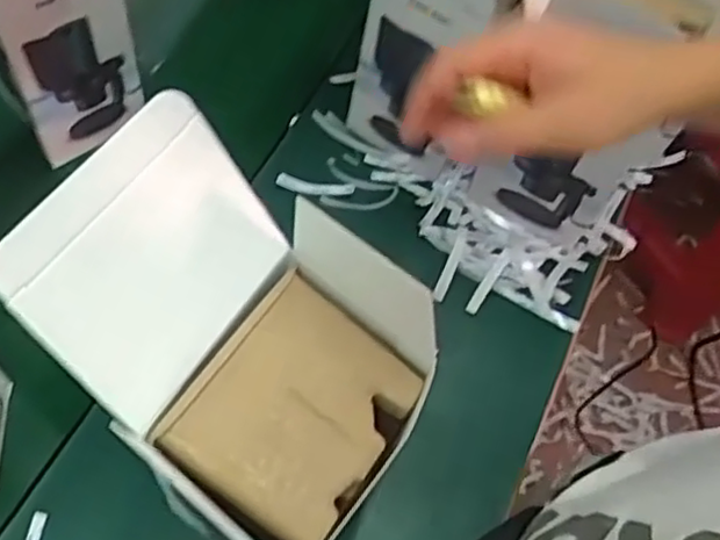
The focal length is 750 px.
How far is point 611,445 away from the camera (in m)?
1.482

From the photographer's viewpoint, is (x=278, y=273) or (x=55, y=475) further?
(x=55, y=475)

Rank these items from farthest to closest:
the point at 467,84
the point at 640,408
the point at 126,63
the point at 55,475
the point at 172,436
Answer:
the point at 640,408
the point at 126,63
the point at 55,475
the point at 172,436
the point at 467,84

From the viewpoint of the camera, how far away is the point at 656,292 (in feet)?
5.280

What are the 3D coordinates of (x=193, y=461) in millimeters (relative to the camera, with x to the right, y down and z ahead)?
(-95, 107, 431)

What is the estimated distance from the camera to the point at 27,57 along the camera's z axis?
62.6 cm

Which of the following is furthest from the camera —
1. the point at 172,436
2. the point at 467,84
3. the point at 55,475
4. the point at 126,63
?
the point at 126,63

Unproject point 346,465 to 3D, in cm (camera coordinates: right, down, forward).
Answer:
(-0.9, 11.0, 44.9)

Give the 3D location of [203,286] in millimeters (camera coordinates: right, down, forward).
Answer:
(-93, 9, 443)

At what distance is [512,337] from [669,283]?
3.241 feet

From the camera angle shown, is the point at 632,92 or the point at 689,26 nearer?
the point at 632,92

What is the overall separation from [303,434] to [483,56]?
234 millimetres

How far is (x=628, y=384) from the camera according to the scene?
1520 millimetres

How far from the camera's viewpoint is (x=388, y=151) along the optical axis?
2.570 feet

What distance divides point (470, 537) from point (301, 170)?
37.2 centimetres

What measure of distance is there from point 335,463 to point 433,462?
0.260m

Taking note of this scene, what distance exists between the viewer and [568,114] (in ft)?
1.228

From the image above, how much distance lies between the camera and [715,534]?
1.229 feet

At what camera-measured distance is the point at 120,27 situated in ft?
2.225

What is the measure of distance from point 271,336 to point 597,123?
219mm

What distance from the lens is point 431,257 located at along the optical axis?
0.759 metres

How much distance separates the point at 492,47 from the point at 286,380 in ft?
0.730

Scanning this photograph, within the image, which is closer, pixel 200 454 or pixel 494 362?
pixel 200 454
